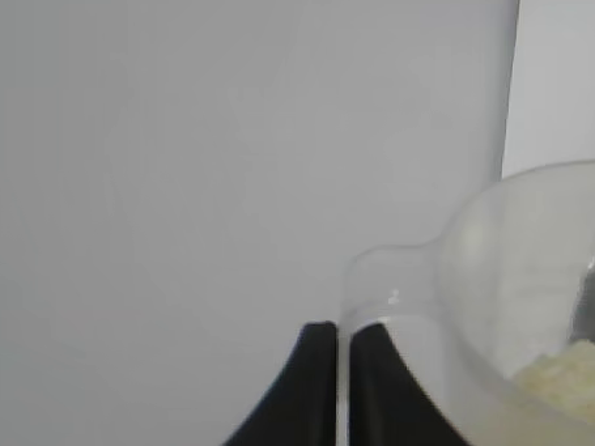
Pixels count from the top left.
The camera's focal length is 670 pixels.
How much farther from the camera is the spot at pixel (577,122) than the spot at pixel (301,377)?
Around 396 millimeters.
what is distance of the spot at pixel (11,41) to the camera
Around 440 millimeters.
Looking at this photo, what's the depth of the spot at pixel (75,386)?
Around 447 millimeters.
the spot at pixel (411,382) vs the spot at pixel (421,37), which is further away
The spot at pixel (421,37).
